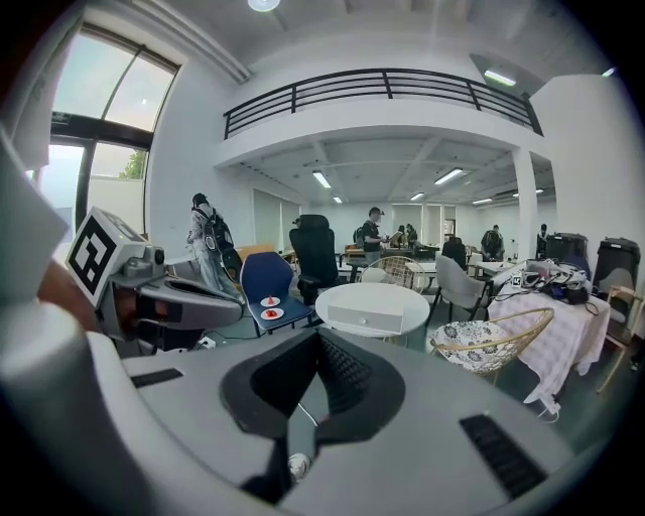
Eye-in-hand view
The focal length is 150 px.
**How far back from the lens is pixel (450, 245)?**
About 277.9 centimetres

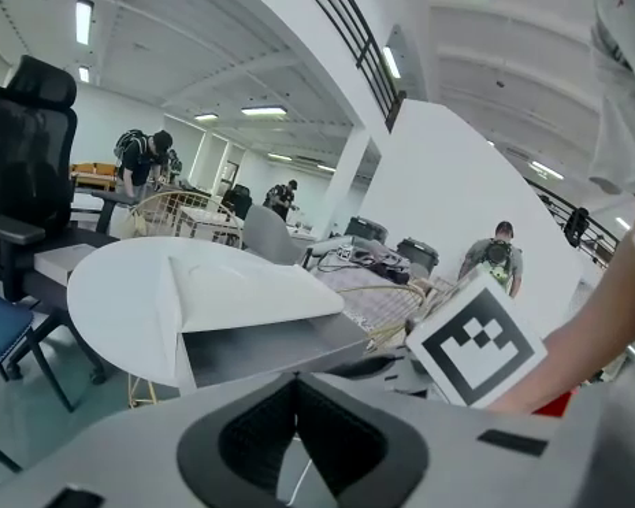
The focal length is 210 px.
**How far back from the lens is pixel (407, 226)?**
About 346.1 centimetres

